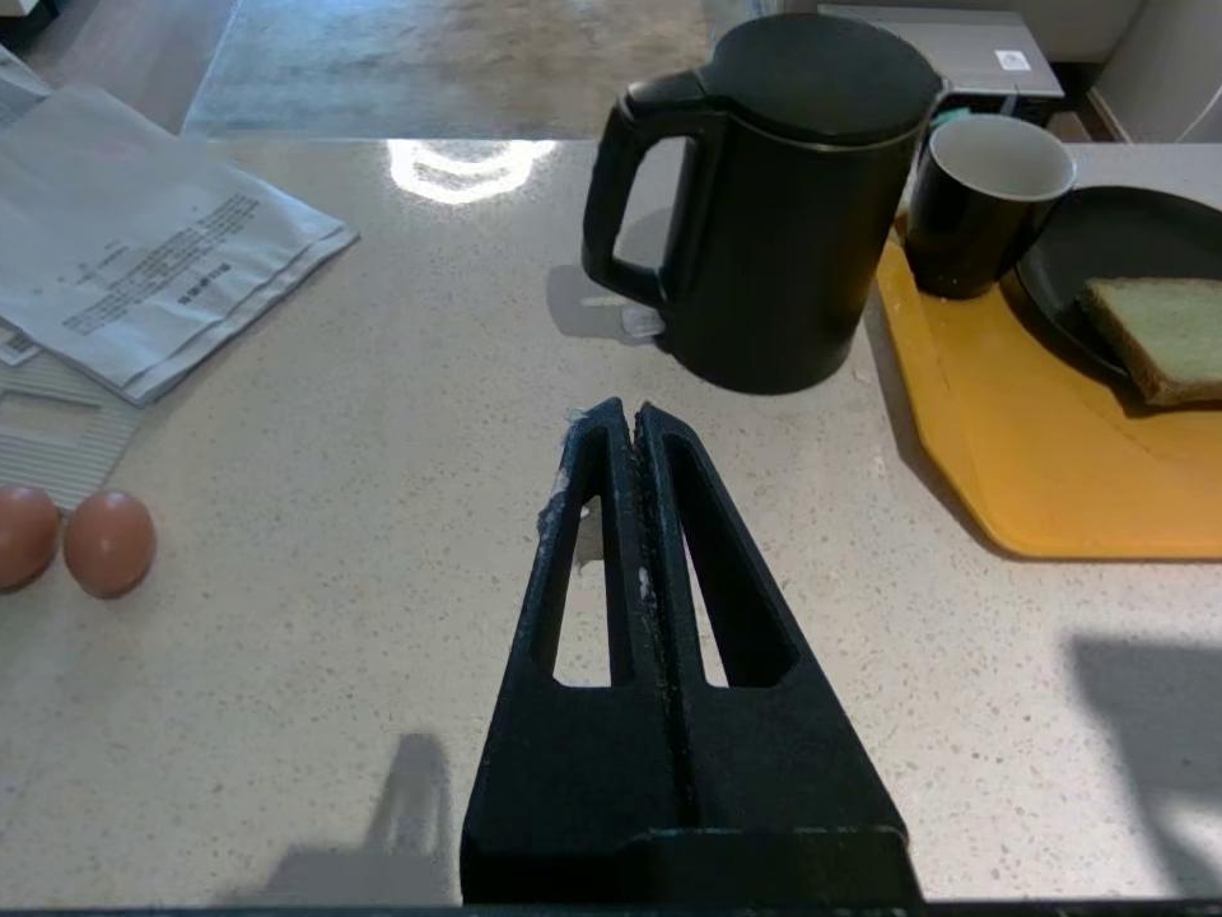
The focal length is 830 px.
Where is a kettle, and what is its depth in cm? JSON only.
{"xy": [803, 110], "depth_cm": 41.1}
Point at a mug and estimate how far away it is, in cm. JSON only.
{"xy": [996, 167], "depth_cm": 56.2}
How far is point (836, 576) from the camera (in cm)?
47.0
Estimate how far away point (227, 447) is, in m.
0.529
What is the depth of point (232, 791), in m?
0.407
